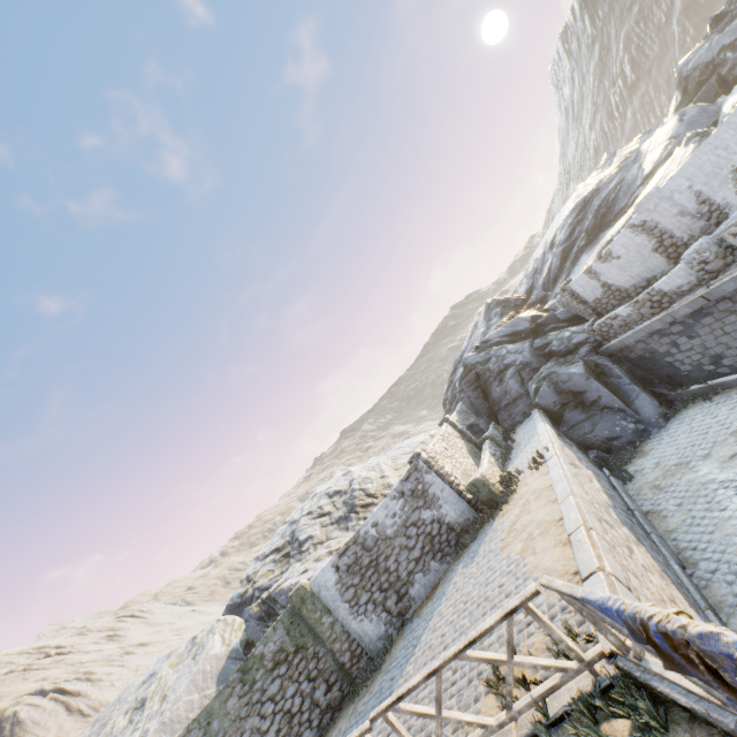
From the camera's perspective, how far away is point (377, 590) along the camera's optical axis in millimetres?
11852

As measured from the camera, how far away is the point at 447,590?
10.7 meters

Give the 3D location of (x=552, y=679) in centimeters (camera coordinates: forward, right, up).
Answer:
(462, 231, -391)

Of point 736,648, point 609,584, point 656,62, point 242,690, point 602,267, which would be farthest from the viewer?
point 656,62

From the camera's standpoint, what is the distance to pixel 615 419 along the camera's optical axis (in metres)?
15.8

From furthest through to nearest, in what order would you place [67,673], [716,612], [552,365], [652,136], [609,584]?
[67,673] > [652,136] > [552,365] > [716,612] > [609,584]

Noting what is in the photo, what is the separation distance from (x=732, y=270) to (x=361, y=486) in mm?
18181

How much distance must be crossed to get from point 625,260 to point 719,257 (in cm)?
354

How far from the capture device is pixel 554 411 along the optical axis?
17641 mm

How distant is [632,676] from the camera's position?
3943 mm

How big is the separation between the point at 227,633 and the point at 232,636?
281 millimetres

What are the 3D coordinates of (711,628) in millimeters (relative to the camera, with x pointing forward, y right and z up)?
(2445, 2273, -1723)

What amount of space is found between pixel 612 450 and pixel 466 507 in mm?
7890

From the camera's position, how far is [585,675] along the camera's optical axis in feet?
14.9

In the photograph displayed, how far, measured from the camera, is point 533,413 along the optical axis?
18.1 metres

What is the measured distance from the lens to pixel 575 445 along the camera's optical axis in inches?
634

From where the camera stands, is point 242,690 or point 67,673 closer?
point 242,690

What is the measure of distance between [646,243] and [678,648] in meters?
14.1

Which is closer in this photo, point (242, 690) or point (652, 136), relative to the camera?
point (242, 690)

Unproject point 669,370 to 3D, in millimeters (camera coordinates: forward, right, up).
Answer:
(14688, 12002, -69)

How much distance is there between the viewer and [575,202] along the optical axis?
93.9 feet

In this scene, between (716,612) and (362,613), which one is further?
(362,613)

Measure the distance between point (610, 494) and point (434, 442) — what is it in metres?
6.33
